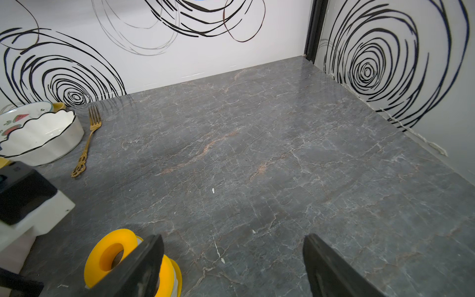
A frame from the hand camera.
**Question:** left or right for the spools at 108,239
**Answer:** Going by the photo, left.

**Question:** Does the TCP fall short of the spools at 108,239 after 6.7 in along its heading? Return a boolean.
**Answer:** false

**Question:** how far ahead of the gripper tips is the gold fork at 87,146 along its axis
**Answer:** I'd say 26.1 cm.

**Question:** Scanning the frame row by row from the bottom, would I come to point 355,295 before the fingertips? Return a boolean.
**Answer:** True.

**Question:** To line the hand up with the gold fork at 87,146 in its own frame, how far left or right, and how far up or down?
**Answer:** Shift 32.1 cm to the left and 7.3 cm down.

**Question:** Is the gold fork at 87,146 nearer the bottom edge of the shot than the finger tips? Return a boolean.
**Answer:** False.

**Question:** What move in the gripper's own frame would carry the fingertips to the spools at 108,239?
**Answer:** Measured from the fingertips in the gripper frame, the spools at 108,239 lies 15.5 cm to the left, 9.9 cm down and 7.3 cm forward.

